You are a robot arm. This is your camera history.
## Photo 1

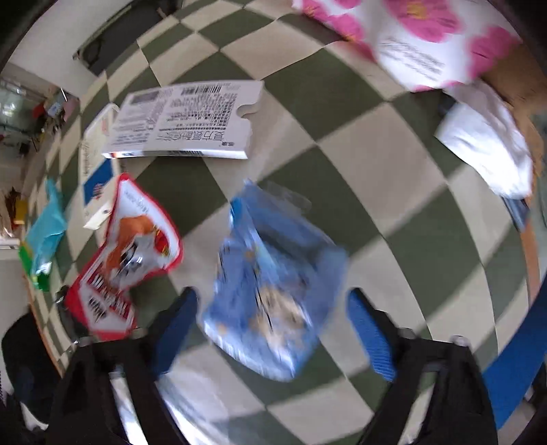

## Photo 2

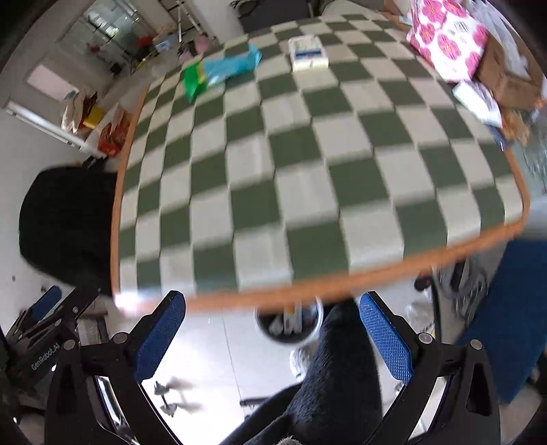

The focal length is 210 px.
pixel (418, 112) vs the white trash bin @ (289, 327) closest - Pixel (418, 112)
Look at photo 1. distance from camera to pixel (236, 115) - 14.8 cm
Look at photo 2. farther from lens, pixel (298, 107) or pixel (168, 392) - Pixel (168, 392)
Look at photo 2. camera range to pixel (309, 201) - 28.3 cm
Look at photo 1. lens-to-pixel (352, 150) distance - 13.4 cm
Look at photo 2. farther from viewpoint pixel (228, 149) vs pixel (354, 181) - Pixel (228, 149)
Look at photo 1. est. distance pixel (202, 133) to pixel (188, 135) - 1.2 cm
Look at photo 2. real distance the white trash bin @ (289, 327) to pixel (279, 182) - 63.2 cm
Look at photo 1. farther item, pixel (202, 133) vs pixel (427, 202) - Pixel (202, 133)
